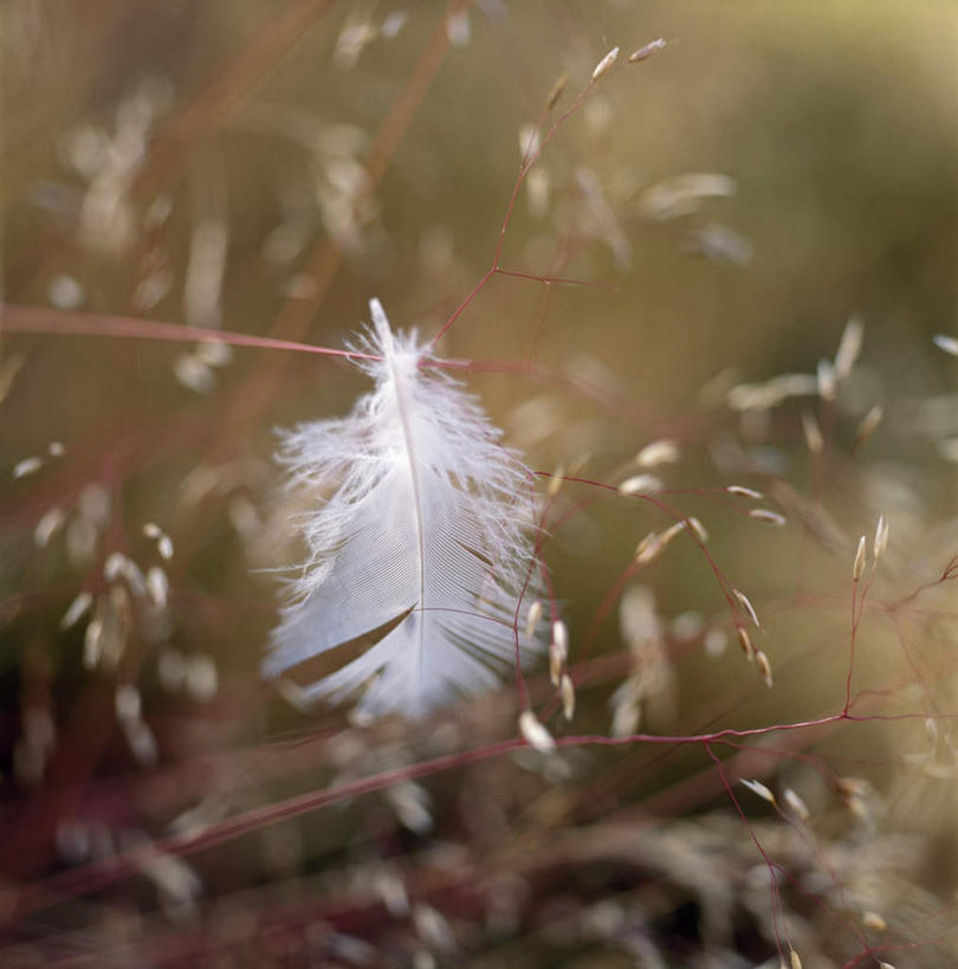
(1) Find the real distance, not the image one, between the spot at <405, 626> and the white feather at <409, 541>.
Solution: 0.4 in
(2) Find the real distance, not the image one, between the spot at <363, 569> and the spot at <395, 419>.
Solution: 0.5 in
(3) I want to know how far the white feather is from the camera.
Solution: 4.5 in
(4) From this vantage point, how far off is the spot at <405, 626>?
Solution: 4.7 in
(5) Please tell me the depth of the spot at <451, 451> as seen from the camera.
Solution: 4.5 in
(6) distance from camera to the spot at <363, 569>?
Solution: 4.5 in
